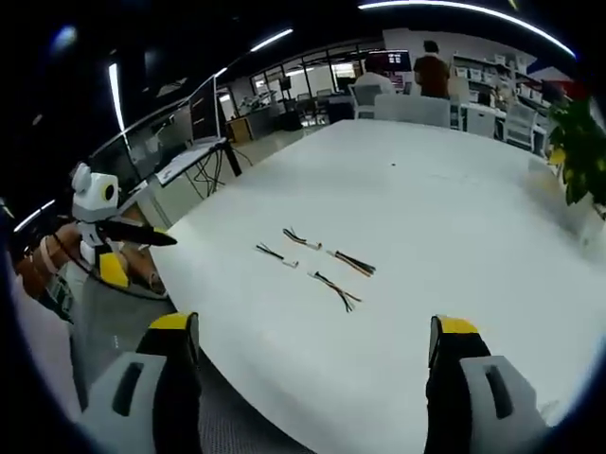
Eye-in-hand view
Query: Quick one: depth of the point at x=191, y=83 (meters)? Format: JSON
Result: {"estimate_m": 3.614}
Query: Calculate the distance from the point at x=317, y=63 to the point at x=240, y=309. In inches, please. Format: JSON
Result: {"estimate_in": 227.0}
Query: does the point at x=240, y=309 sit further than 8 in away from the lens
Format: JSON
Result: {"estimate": true}
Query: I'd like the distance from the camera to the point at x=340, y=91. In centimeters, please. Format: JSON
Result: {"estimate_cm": 342.3}
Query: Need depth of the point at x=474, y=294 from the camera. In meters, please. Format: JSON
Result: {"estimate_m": 0.190}
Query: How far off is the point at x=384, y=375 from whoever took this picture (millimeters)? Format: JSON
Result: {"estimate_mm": 160}
